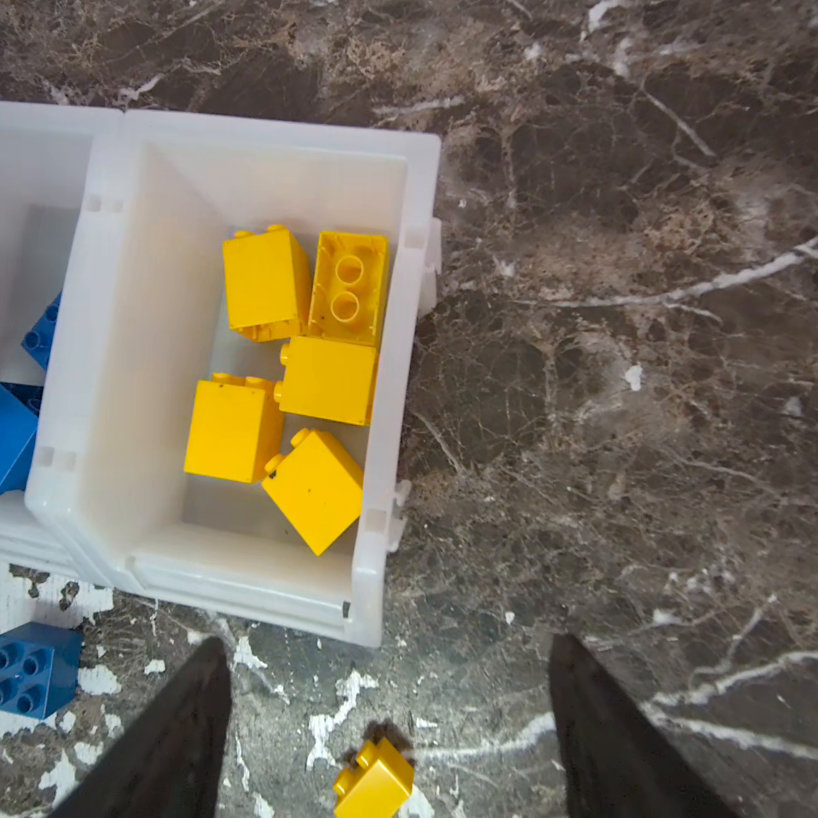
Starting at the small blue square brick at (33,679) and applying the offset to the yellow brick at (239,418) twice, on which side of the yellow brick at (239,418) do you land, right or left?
right
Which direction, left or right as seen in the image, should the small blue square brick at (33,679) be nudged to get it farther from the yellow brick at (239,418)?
left
